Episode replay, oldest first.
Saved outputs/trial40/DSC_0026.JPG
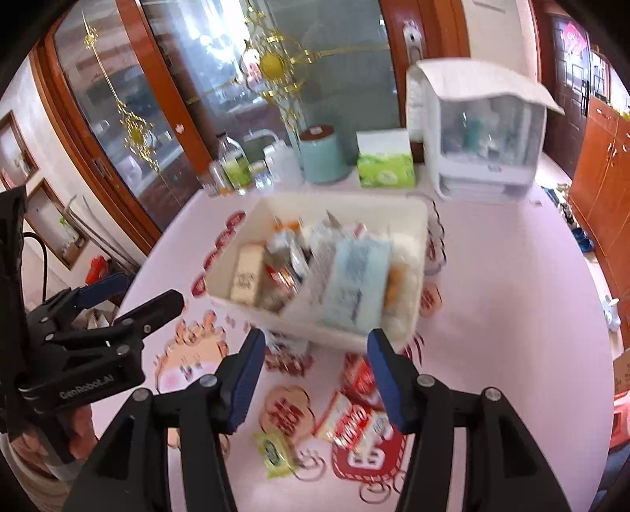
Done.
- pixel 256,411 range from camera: 0.294 m
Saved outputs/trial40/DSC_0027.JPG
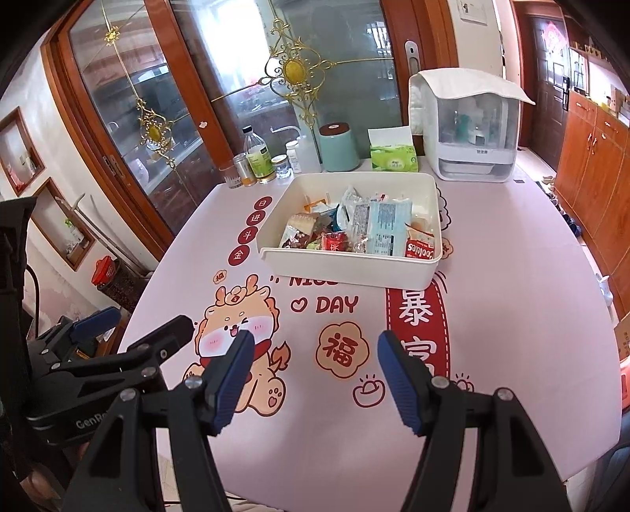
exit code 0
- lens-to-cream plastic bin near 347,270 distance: 0.377 m
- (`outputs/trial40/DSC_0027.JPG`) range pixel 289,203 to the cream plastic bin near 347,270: 0.224 m
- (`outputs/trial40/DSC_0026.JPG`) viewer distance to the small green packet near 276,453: 0.238 m
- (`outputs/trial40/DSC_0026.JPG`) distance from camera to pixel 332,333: 0.253 m
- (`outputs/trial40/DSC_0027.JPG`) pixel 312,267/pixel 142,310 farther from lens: Pixel 142,310
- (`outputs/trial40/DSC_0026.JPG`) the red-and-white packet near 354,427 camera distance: 0.251 m
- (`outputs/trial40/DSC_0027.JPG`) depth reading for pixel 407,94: 0.521 m
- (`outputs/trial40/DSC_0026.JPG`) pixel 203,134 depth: 0.618 m
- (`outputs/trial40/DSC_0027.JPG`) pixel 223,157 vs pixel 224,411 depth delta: 0.683 m
